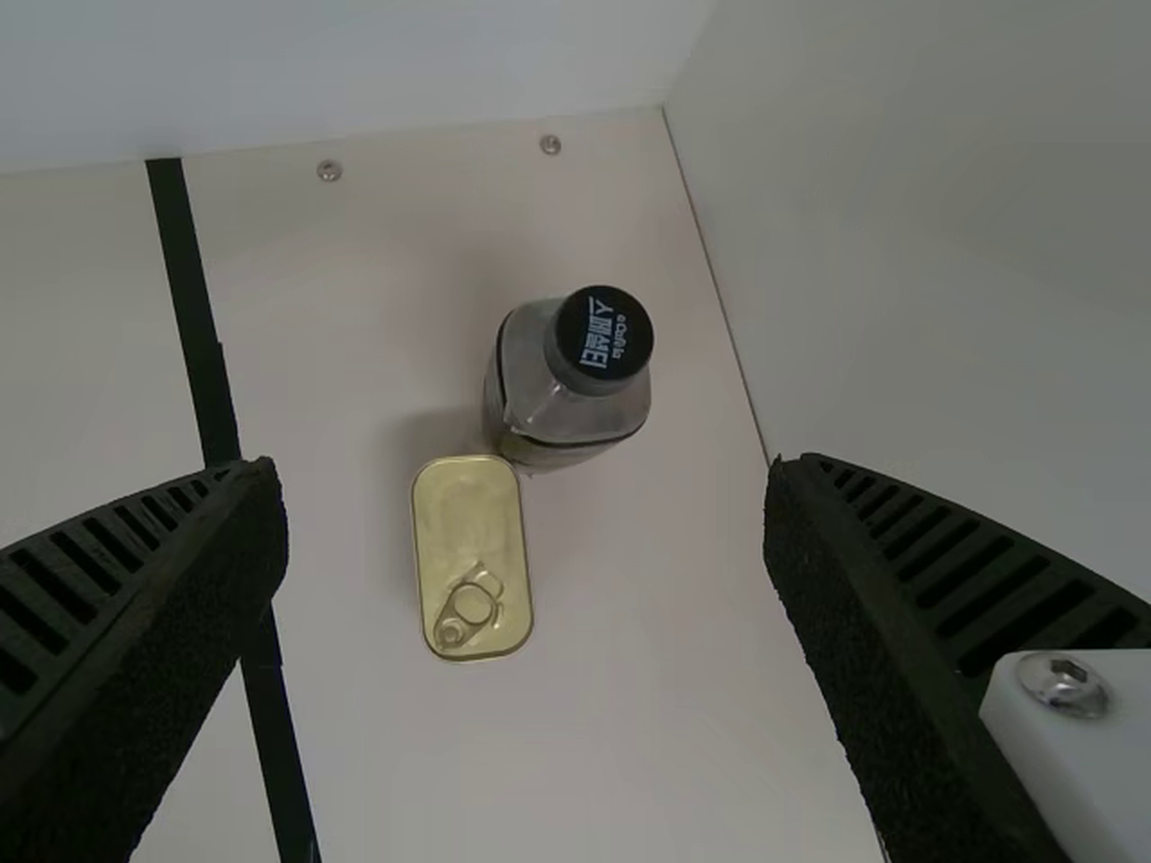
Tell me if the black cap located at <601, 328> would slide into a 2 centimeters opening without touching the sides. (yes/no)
No
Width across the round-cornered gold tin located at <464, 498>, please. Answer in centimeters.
5.3 centimeters
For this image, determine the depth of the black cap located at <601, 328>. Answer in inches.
10.4 inches
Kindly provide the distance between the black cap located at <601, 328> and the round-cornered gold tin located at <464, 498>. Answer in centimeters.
13.5 centimeters
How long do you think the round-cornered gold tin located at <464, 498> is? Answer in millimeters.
100 millimeters
